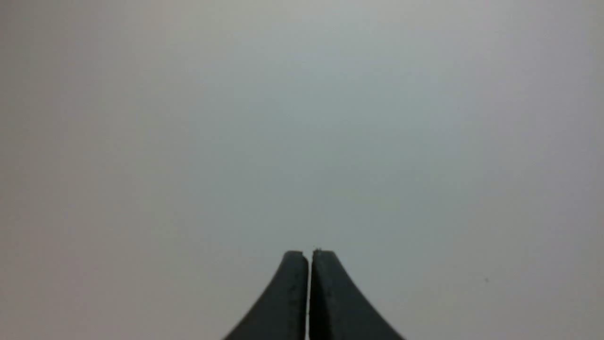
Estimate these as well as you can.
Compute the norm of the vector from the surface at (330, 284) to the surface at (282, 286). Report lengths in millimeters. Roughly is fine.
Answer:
about 10 mm
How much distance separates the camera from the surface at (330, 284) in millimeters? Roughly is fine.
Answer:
about 95 mm
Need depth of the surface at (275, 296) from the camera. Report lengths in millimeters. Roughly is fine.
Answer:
about 90 mm
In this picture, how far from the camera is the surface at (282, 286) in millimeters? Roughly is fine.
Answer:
about 94 mm
